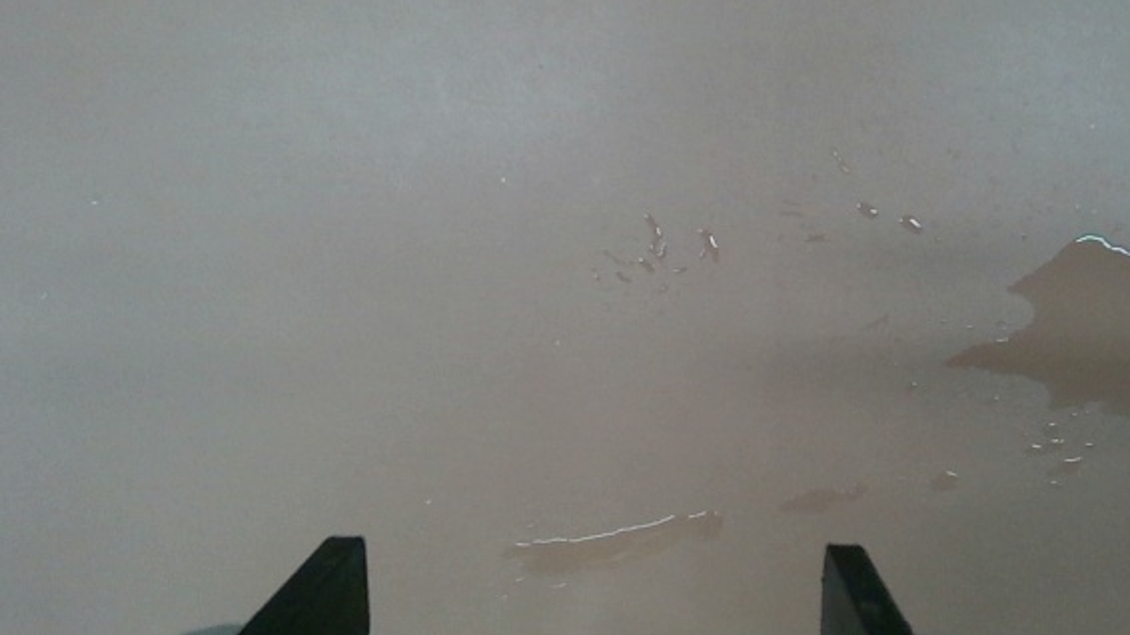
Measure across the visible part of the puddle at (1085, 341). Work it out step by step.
Physical span: about 13.0 cm
Edge pixels: (1066, 406), (1114, 247)
Span in the image = sqrt((1114 - 1066)^2 + (406 - 247)^2) = 166 px
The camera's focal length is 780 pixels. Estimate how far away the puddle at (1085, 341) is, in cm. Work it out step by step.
Distance from the camera = focal length * physical span / span in the image = 780 * 13.0 / 166 = 61.1 cm
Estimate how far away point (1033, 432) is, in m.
0.620
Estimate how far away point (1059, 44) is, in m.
0.565
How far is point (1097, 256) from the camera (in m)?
0.591
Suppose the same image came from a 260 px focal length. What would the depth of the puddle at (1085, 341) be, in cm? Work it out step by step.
Distance from the camera = focal length * physical span / span in the image = 260 * 13.0 / 166 = 20.4 cm
